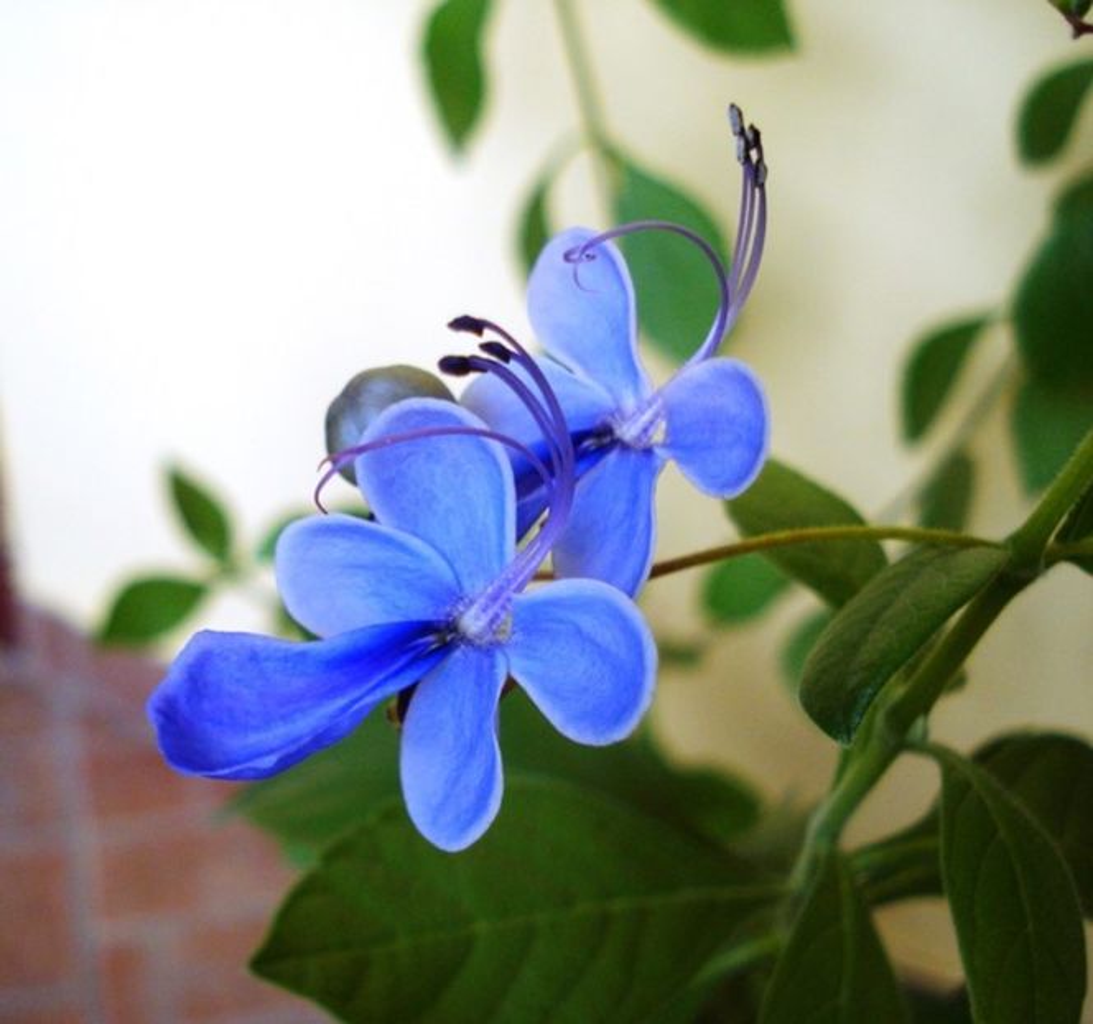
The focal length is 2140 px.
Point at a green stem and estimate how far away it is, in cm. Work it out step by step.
Location: (813, 539)
Edge pixels: (652, 568), (1001, 545)
Size in the image = sqrt((1001 - 652)^2 + (568 - 545)^2) = 350 px
Real size ≈ 2.6 cm
Distance = focal length * real size / size in the image = 2140 * 2.6 / 350 = 15.9 cm
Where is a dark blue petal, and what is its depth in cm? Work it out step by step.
Location: (277, 695)
Edge pixels: (155, 731), (445, 649)
Size in the image = sqrt((445 - 155)^2 + (731 - 649)^2) = 301 px
Real size ≈ 2.0 cm
Distance = focal length * real size / size in the image = 2140 * 2.0 / 301 = 14.2 cm
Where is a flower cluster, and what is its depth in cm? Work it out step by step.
Location: (484, 542)
Edge pixels: (274, 772), (761, 153)
Size in the image = sqrt((761 - 274)^2 + (772 - 153)^2) = 788 px
Real size ≈ 5.4 cm
Distance = focal length * real size / size in the image = 2140 * 5.4 / 788 = 14.7 cm
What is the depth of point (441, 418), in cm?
14.6
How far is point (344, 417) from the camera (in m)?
0.157
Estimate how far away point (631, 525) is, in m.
0.155
